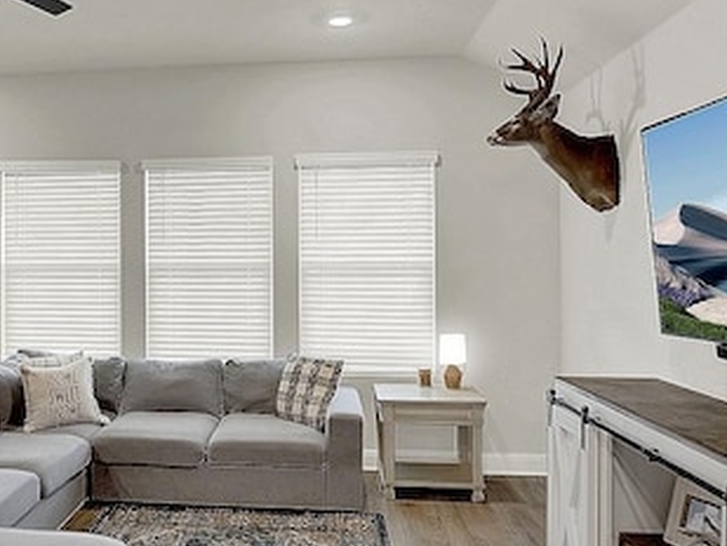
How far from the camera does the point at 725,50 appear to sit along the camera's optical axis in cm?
313

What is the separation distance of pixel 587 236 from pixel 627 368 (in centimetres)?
91

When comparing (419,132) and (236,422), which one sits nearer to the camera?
(236,422)

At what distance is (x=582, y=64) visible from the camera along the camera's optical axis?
441 centimetres

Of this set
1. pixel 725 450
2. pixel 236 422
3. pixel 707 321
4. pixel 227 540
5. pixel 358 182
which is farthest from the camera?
pixel 358 182

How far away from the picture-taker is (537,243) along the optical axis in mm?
5091

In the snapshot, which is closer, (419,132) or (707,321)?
(707,321)

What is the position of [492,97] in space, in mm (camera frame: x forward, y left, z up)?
(5089, -818, 1167)

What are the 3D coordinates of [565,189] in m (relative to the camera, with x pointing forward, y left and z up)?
(4.97, -1.25, 0.53)

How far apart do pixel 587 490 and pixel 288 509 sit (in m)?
1.77

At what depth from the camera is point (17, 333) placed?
490 centimetres

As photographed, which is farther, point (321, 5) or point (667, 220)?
point (321, 5)

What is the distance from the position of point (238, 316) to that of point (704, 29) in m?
3.11

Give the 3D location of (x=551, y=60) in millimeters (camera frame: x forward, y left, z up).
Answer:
(4542, -1056, 1244)

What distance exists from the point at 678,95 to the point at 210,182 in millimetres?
2861

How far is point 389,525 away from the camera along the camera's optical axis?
3.86 meters

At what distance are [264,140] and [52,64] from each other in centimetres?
159

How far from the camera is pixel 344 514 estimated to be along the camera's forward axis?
3.98m

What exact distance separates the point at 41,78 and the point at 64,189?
84 centimetres

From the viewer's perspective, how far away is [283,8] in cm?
402

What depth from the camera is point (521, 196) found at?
5093 millimetres

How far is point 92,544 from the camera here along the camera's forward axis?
87.1 inches

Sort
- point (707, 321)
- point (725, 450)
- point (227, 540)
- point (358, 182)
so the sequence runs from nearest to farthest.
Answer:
1. point (725, 450)
2. point (707, 321)
3. point (227, 540)
4. point (358, 182)
